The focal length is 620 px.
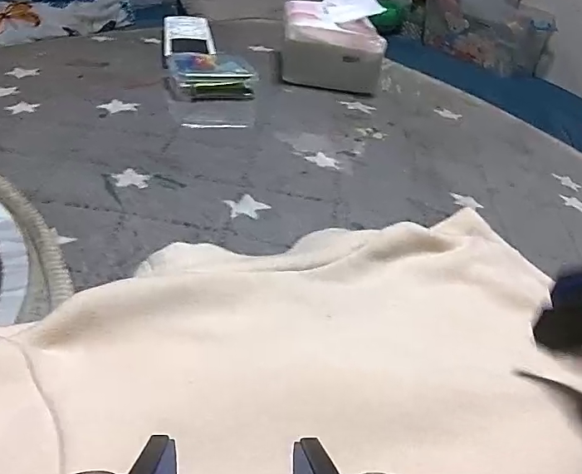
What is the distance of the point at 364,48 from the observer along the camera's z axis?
51.4cm

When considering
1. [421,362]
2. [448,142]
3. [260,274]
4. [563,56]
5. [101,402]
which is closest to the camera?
[101,402]

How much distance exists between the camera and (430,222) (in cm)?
34.7

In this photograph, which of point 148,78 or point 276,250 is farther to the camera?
point 148,78

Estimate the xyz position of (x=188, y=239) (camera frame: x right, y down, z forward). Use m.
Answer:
(-0.049, 0.001, 0.294)

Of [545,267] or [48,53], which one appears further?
[48,53]

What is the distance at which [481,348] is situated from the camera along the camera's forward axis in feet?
0.727

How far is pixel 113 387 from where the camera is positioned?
0.181 meters

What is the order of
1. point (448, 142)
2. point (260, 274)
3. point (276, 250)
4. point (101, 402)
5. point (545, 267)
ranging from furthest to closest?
point (448, 142)
point (545, 267)
point (276, 250)
point (260, 274)
point (101, 402)

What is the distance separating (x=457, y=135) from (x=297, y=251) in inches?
10.64

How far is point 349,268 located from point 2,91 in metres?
0.340

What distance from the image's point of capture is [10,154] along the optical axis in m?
0.349

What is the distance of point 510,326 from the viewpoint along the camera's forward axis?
9.33 inches

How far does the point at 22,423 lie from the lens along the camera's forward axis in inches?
6.23

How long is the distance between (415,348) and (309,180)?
6.81 inches

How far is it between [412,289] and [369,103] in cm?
30.3

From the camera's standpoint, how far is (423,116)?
0.512 meters

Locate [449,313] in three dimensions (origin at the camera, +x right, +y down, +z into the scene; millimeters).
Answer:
(64, 29, 240)

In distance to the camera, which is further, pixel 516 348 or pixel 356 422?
pixel 516 348

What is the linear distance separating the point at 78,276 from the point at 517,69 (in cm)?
209.4

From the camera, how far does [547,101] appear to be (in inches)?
73.49

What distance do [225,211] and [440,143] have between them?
213 mm

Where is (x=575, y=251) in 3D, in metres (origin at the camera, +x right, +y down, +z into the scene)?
(0.176, 0.005, 0.353)
